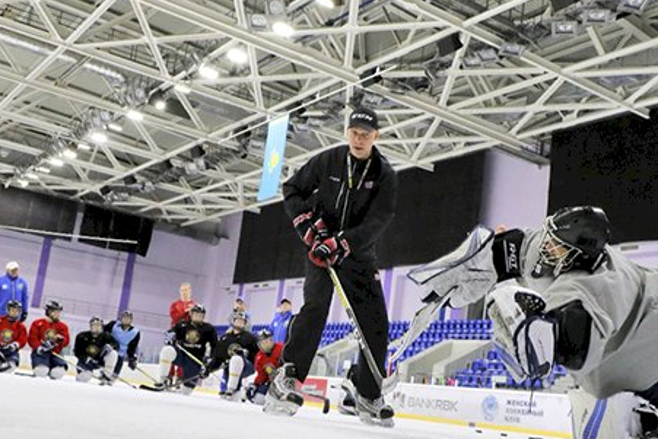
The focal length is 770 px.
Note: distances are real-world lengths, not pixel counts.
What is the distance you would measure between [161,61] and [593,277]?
39.0 ft

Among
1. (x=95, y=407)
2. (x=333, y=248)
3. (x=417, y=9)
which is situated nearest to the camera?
(x=95, y=407)

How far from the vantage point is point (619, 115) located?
1418 cm

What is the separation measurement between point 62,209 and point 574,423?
2400 cm

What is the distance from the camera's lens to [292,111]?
14.3 m

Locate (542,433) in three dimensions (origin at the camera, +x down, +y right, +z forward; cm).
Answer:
(237, 235, 831)

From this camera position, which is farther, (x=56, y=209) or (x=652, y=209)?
(x=56, y=209)

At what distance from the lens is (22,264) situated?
25349 millimetres

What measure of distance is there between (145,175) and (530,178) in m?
10.6

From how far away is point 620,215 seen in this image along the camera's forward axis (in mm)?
13665

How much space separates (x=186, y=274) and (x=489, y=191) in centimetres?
1400

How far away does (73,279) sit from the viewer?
2610cm

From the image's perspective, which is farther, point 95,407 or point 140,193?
point 140,193

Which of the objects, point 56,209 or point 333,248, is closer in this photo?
point 333,248

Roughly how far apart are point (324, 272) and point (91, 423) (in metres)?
2.20

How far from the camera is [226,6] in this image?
13.1 metres

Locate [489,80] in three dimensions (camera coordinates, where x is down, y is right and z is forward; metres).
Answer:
(-2.59, 3.01, 14.43)

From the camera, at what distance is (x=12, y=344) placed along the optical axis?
1087 centimetres

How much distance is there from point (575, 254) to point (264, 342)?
7132 mm

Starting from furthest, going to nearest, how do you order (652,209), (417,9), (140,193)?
(140,193) > (652,209) > (417,9)

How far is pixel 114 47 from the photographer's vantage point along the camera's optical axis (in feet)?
45.3

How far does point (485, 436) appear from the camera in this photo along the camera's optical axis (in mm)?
4044

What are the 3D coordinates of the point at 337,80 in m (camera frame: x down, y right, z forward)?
(-2.50, 0.17, 14.14)
